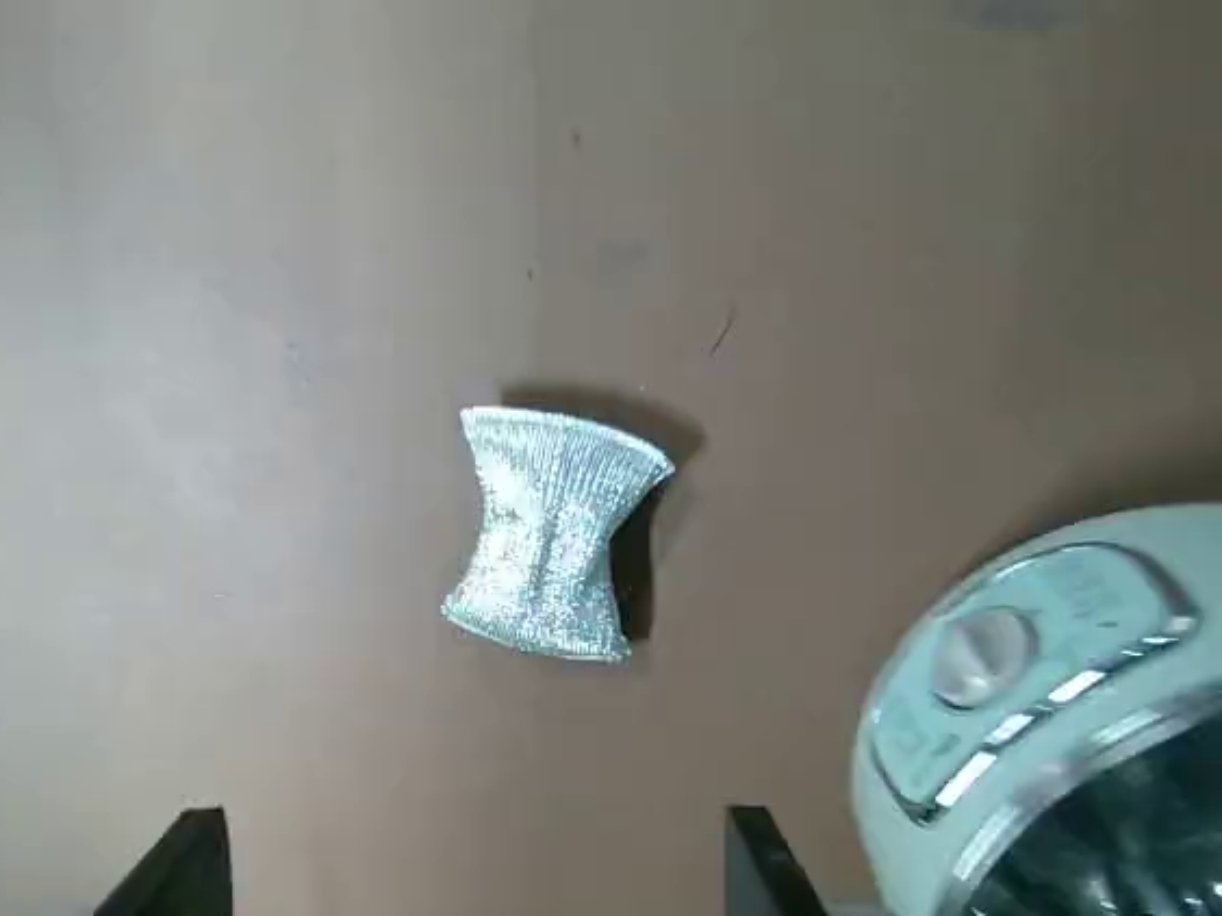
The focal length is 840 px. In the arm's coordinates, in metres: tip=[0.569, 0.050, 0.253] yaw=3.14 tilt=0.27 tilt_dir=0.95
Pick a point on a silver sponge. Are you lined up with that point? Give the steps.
Silver sponge: pixel (563, 478)
Spot straight below the gripper: (594, 476)
Offset right in the picture ≈ -0.014 m
Offset up in the picture ≈ -0.002 m
Picture right, in the arm's axes = (cos(yaw), sin(yaw)) = (cos(3.14), sin(3.14)) = (-1.000, 0.002)
Picture up, in the arm's axes = (-sin(yaw), cos(yaw)) = (-0.002, -1.000)
Move = offset right * picture right + offset up * picture up = -0.014 * (-1.000, 0.002) + (-0.002) * (-0.002, -1.000) = (0.014, 0.002) m
Goal = tip + move = (0.569, 0.050) + (0.014, 0.002) = (0.583, 0.052) m
Length of the move = sqrt(0.014^2 + 0.002^2) = 0.014 m
Lined up (within 0.02 m)? 0.014 < 0.02, so yes
